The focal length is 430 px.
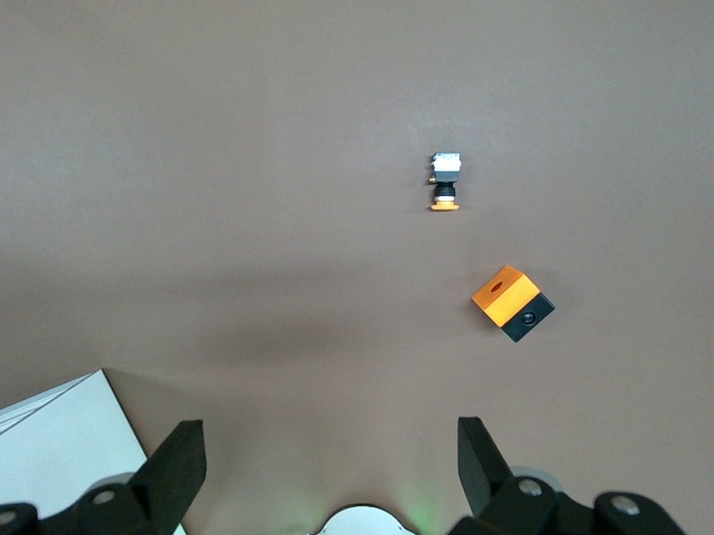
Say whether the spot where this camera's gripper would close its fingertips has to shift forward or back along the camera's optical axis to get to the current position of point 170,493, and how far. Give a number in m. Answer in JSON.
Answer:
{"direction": "back", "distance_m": 0.041}

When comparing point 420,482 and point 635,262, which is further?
point 420,482

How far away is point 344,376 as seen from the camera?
2.208 feet

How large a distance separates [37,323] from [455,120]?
707 mm

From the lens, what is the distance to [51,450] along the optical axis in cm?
53.3

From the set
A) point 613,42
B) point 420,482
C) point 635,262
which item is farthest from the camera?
point 420,482

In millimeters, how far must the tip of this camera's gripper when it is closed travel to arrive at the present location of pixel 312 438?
576

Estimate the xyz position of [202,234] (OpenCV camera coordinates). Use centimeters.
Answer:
(-23.3, -5.1, 63.9)

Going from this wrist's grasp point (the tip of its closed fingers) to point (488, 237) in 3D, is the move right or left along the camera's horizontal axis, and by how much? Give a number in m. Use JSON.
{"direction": "right", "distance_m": 0.197}

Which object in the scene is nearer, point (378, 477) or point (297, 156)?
point (297, 156)

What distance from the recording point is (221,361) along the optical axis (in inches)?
26.56

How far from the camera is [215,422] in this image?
694mm

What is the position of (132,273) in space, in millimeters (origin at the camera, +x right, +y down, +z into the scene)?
(-346, 7, 653)

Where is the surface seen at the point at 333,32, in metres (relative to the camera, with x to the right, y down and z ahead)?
(-0.036, -0.321, 0.582)

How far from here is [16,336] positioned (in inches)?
26.59

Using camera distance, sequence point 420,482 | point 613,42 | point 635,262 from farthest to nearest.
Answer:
point 420,482
point 635,262
point 613,42

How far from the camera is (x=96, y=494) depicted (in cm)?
10.4

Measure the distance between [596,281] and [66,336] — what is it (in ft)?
2.681

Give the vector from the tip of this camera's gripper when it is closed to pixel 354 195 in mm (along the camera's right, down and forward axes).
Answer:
(3, -166, 458)

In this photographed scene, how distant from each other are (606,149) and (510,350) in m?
0.319

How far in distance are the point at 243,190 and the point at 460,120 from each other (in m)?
0.322

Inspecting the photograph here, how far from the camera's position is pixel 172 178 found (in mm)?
625

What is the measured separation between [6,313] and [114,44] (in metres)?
0.444

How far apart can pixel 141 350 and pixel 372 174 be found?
17.75 inches

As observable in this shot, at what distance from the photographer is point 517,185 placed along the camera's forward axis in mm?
613

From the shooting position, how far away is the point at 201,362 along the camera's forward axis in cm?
67.6

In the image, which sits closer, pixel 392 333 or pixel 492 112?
pixel 492 112
